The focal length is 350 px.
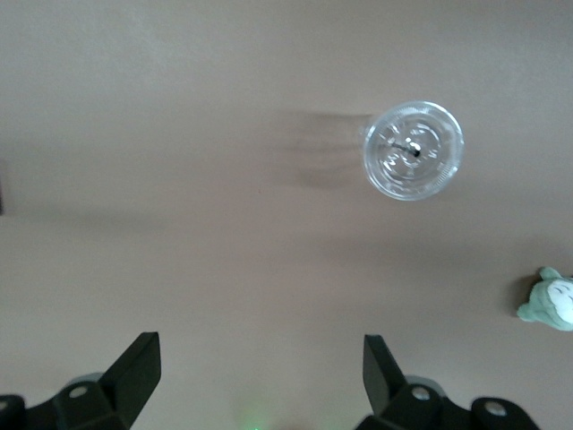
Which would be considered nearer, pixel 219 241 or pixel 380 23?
pixel 380 23

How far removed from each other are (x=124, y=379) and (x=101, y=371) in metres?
0.60

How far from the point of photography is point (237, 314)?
56.7cm

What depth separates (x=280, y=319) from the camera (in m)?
0.57

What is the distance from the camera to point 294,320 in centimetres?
57.2

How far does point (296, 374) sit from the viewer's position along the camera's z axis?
1.998 ft

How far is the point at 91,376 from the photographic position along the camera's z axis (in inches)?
23.55

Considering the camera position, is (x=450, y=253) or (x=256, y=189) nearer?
(x=256, y=189)

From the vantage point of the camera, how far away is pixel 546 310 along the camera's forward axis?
0.52 metres

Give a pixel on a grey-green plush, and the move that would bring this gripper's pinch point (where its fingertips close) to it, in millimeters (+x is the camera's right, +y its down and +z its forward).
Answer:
(551,301), offset (399, 66, 343)

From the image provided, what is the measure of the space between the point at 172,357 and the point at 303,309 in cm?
24.5

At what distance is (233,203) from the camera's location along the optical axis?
506 mm

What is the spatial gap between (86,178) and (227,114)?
0.737 ft

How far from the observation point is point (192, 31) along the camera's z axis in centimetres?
43.4

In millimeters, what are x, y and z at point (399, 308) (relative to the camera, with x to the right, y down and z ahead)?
(182, 151, 567)

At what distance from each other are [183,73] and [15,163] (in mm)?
274

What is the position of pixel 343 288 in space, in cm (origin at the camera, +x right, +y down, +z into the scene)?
(8.7, 11.4, 55.4)
